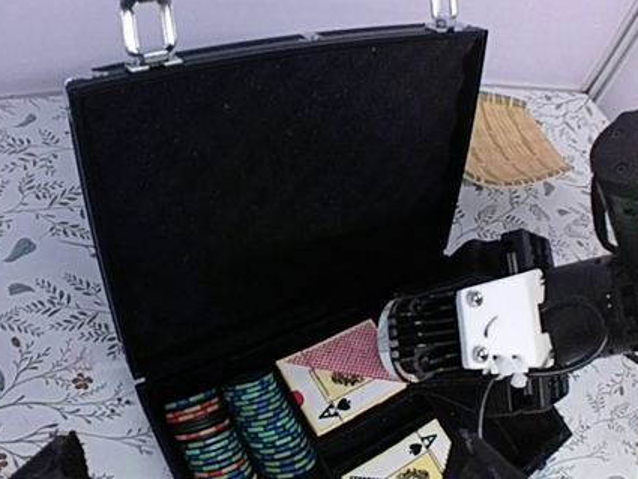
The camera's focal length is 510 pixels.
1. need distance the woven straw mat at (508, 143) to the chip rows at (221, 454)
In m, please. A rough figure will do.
0.52
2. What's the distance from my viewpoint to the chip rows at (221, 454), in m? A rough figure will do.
0.31
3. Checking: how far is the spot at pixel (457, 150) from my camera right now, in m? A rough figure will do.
0.41
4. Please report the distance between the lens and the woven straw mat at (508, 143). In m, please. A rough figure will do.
0.64
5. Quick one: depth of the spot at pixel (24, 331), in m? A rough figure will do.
0.35
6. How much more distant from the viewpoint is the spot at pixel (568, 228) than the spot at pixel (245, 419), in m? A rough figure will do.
0.26
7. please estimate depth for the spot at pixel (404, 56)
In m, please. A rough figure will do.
0.33
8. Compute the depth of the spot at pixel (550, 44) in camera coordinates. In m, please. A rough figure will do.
0.74
